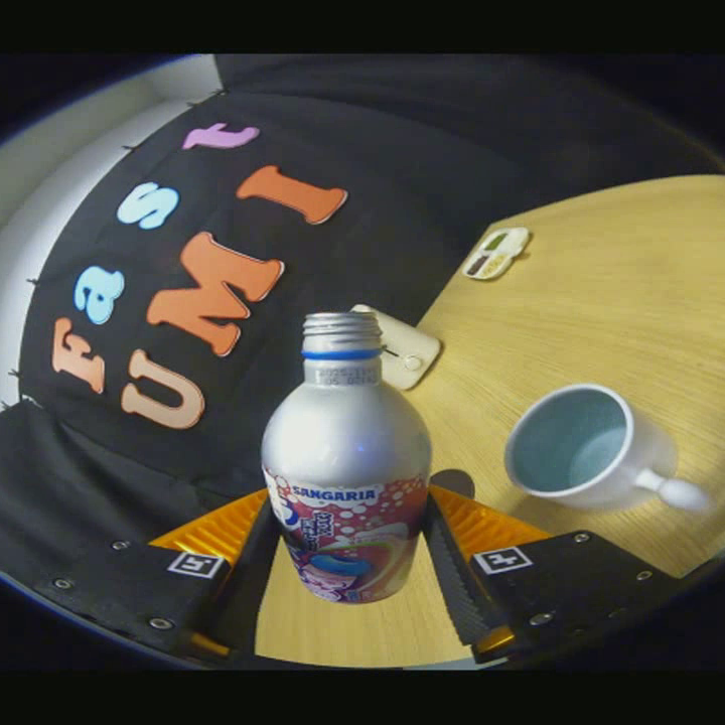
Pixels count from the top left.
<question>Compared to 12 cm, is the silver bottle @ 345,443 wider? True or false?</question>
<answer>False</answer>
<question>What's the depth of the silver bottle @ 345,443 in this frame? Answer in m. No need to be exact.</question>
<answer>0.10 m</answer>
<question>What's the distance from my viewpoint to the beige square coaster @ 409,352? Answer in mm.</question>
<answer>453 mm</answer>
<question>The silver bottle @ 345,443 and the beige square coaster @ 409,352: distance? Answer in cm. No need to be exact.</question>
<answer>37 cm</answer>
